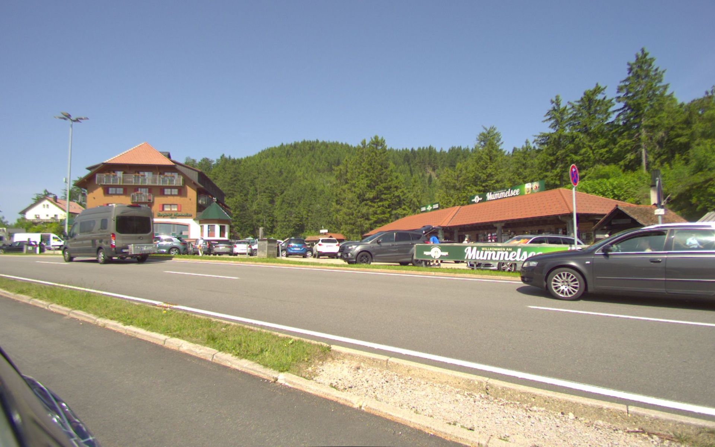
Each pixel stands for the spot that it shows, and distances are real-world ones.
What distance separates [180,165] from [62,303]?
227 ft

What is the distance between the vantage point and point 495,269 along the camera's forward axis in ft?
40.8

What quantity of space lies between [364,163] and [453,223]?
32.2 metres

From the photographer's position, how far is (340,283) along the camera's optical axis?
994cm

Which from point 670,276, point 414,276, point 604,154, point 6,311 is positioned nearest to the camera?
point 670,276

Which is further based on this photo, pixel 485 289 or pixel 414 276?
pixel 414 276

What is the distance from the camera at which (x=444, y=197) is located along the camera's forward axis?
71585 mm

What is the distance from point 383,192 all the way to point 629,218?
44.6m

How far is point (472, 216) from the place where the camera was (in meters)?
38.9

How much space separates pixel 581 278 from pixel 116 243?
17649mm

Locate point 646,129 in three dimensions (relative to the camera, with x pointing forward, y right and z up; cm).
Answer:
(5234, 4153, 1270)

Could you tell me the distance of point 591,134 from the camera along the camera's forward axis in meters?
60.4

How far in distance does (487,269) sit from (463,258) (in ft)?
3.40

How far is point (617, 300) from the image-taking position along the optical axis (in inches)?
267

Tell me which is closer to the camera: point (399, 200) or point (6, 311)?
point (6, 311)

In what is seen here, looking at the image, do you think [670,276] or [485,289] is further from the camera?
[485,289]

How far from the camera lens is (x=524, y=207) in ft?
107

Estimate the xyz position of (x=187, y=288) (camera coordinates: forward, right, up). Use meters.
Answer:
(9.23, -4.09, -1.61)

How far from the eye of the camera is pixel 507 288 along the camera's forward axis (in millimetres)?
8858

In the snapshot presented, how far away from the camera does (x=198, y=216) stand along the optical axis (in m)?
68.9

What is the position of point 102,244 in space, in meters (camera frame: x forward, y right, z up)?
(16.85, -11.30, -0.97)

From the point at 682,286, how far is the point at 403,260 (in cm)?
1108

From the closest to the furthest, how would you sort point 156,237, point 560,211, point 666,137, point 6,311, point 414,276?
point 6,311, point 414,276, point 156,237, point 560,211, point 666,137
